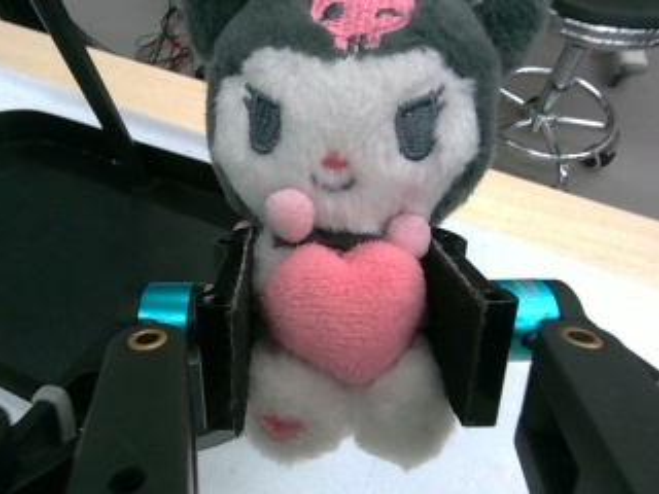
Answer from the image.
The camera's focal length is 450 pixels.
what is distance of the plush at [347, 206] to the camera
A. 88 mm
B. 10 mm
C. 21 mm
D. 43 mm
A.

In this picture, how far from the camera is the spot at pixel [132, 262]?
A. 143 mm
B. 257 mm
B.

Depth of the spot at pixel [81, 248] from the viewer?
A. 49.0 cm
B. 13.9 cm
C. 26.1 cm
C.

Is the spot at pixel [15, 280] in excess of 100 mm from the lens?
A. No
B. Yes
B.

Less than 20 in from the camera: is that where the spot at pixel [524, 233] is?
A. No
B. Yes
B.

